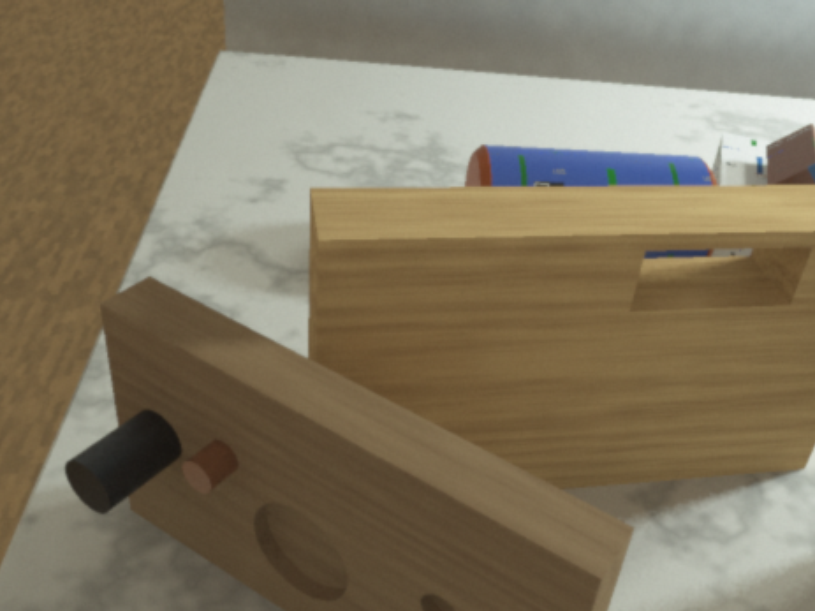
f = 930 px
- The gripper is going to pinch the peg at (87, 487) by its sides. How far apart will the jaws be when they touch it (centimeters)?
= 2.0
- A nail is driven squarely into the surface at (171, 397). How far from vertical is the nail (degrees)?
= 90
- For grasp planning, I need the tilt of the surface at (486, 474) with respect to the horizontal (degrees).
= 0
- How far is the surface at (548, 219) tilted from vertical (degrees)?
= 90
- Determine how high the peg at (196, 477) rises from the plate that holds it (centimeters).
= 1.2
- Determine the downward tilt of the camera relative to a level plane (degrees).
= 36
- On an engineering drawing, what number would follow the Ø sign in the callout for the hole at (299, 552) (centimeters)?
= 3.8
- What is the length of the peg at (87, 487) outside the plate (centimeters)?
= 2.9
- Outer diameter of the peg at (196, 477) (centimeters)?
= 1.2
